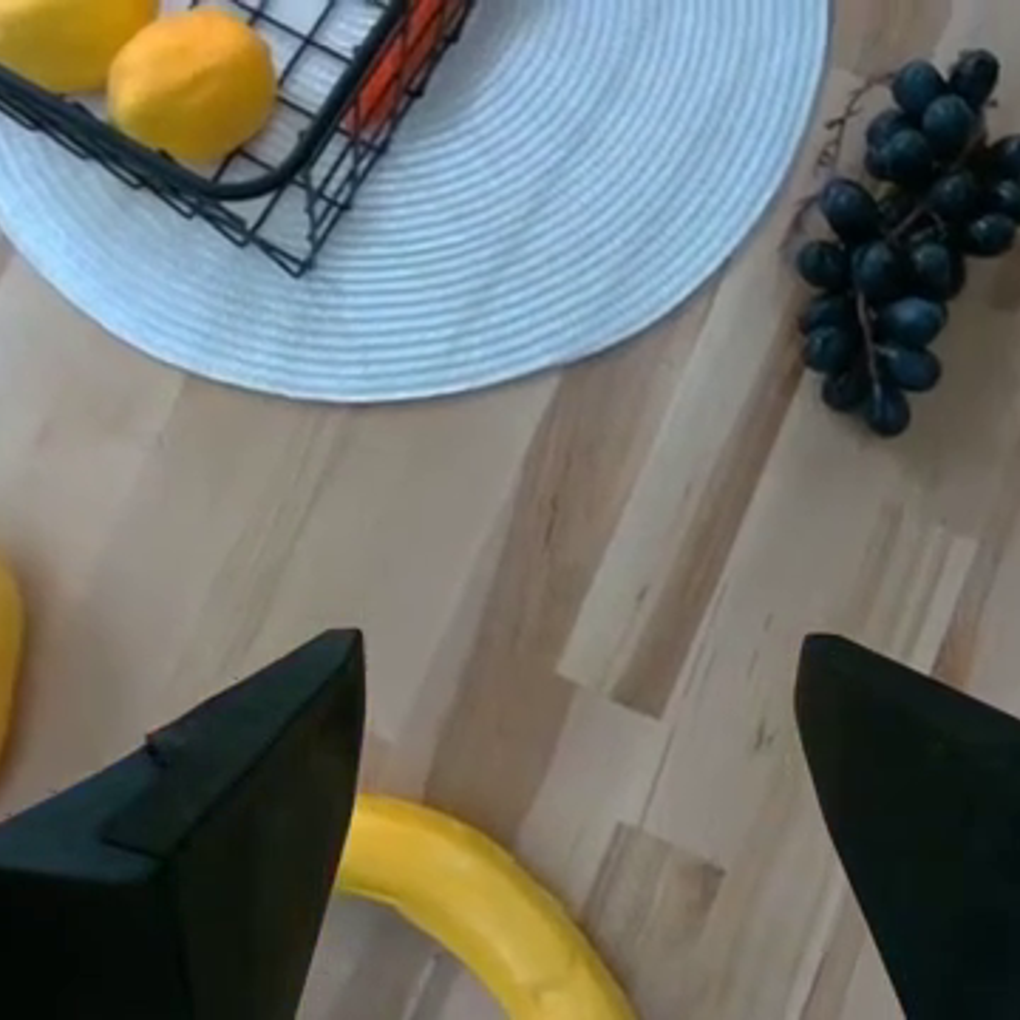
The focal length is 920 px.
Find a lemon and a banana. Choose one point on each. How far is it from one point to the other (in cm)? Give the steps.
Lemon: at (191, 83), depth ≈ 33.7 cm
Banana: at (426, 865), depth ≈ 31.1 cm
Difference in the image plane ≈ 29.2 cm
Depth difference = 33.7 − 31.1 = 2.6 cm
Distance = √(difference in the image plane² + depth difference²) = √(29.2² + 2.6²) = 29.3 cm
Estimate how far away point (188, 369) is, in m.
0.363
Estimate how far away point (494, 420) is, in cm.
36.5
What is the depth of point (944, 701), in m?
0.087
